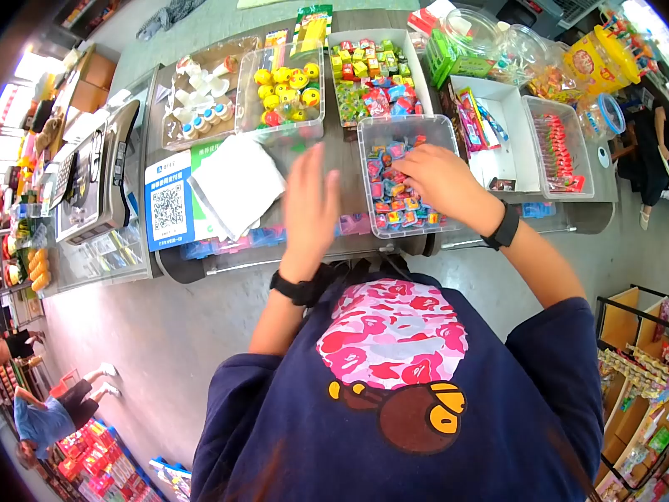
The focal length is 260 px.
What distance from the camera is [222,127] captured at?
443mm

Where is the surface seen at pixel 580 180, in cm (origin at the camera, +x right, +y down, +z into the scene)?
(49.6, -15.9, 32.9)

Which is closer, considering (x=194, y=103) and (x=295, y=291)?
(x=295, y=291)

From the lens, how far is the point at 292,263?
0.336 meters

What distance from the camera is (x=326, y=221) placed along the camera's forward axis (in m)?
0.326

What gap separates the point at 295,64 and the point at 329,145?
19.2cm

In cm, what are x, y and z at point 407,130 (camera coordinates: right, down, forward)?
(12.2, -21.2, 39.9)

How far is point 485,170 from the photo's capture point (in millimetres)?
408

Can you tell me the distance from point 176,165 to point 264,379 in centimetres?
47.2

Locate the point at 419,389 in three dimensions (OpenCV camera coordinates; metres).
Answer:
(0.068, 0.113, 0.181)

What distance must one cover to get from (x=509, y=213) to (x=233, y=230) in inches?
17.51

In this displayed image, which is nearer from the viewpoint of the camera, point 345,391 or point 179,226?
point 345,391

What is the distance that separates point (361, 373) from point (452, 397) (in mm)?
83

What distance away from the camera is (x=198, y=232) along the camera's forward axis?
472 mm

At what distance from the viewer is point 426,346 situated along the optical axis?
231mm

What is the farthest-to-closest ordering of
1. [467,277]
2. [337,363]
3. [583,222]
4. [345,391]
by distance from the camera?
1. [467,277]
2. [583,222]
3. [337,363]
4. [345,391]

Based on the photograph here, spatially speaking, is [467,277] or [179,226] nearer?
[179,226]

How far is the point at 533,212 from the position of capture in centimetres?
50.9

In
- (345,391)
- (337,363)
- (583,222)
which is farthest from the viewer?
(583,222)

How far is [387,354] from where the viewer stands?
0.743 feet

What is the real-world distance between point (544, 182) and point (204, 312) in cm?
170.6

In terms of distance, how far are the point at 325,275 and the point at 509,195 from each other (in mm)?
386

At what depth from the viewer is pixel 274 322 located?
0.332 meters
